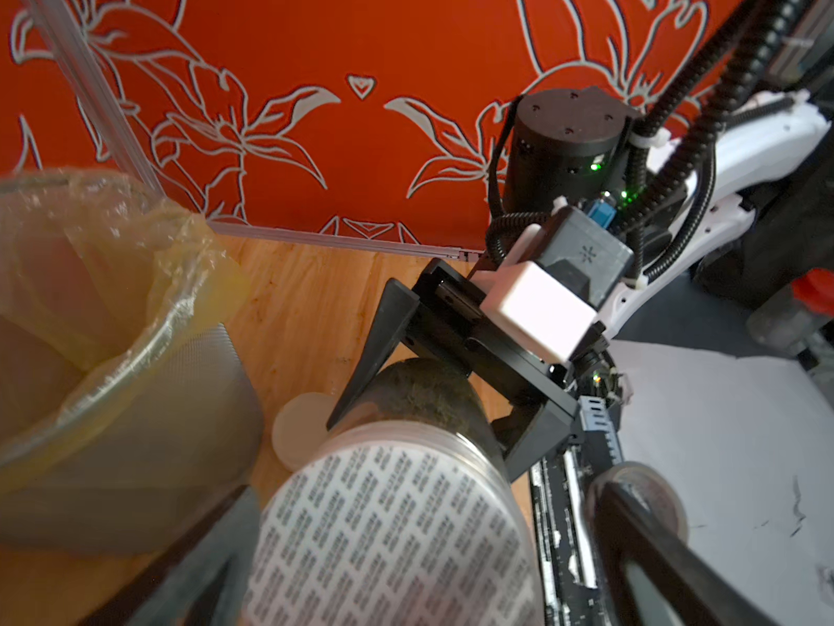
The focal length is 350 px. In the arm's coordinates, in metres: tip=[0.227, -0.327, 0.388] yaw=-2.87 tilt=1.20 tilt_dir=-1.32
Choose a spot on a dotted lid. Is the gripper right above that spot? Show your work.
Dotted lid: pixel (394, 546)
Spot straight below the gripper: (424, 501)
Offset right in the picture ≈ -0.008 m
Offset up in the picture ≈ -0.009 m
Picture right, in the arm's axes = (cos(yaw), sin(yaw)) = (cos(-2.87), sin(-2.87)) = (-0.963, -0.268)
Picture up, in the arm's axes = (-sin(yaw), cos(yaw)) = (0.268, -0.963)
Move = offset right × picture right + offset up × picture up = -0.008 × (-0.963, -0.268) + (-0.009) × (0.268, -0.963) = (0.005, 0.011) m
New position = tip + move = (0.227, -0.327) + (0.005, 0.011) = (0.232, -0.316) m
Length of the move = √(0.005² + 0.011²) = 0.012 m
Lined up (within 0.02 m)? 0.012 < 0.02, so yes
